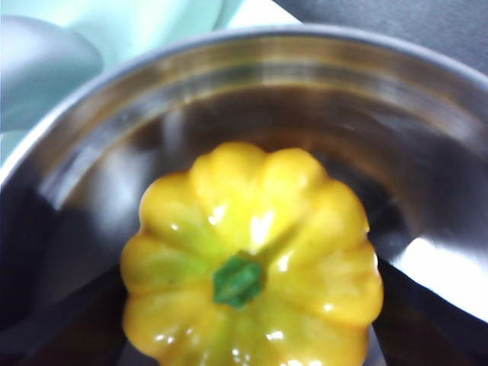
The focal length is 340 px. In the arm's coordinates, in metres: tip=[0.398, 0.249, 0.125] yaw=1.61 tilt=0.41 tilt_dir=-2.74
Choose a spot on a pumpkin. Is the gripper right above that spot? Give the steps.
Pumpkin: at (252, 267)
Going straight down, the gripper lands at: (252, 264)
Error right in the image ≈ 0.006 m
Error up in the image ≈ 0.009 m
Image right, in the arm's axes = (cos(yaw), sin(yaw)) = (cos(1.61), sin(1.61)) = (-0.039, 0.999)
Image up, in the arm's axes = (-sin(yaw), cos(yaw)) = (-0.999, -0.039)
Move = error right × image right + error up × image up = 0.006 × (-0.039, 0.999) + 0.009 × (-0.999, -0.039) = (-0.009, 0.006) m
New position = tip + move = (0.398, 0.249) + (-0.009, 0.006) = (0.389, 0.255) m
Length of the move = √((-0.009)² + 0.006²) = 0.011 m
Lined up (within 0.02 m)? 0.011 < 0.02, so yes
